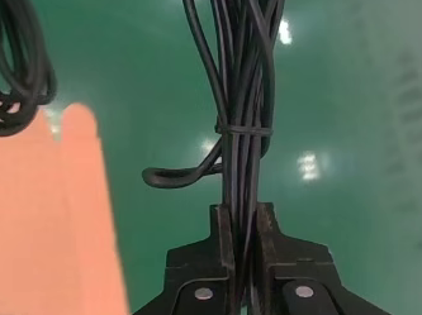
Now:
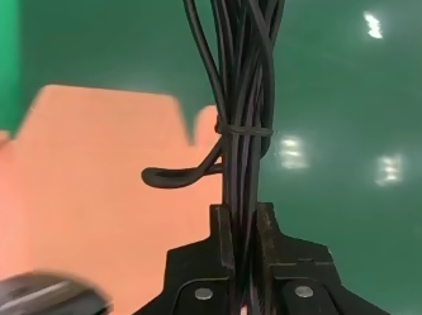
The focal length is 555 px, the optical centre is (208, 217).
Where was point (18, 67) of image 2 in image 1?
out of view
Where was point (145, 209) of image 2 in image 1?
[13, 203]
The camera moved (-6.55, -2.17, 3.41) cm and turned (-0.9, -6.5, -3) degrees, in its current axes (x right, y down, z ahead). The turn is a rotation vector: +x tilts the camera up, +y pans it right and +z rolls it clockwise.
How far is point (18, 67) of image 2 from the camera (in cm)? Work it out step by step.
Same point in image 1: out of view, so can't triangulate
Depth by eye ≈ 50.0 cm
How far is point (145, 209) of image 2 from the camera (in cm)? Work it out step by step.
Same point in image 1: (13, 203)
Lens distortion: small
Corrected for the turn = (13, 203) rotated by (0.9, 6.5, 3) degrees = (82, 187)
Parallax in x = 82 - 145 = -63 px
Pixels from centre = 82 - 208 = -126 px
Depth = (focal length · move right - pixels from centre · move ahead) / parallax = (555 · (-6.55) - (-126) · 3.41) / (-63) = (-3635.25 - (-429.66)) / (-63) = -3205.59 / (-63) = 50.9 cm
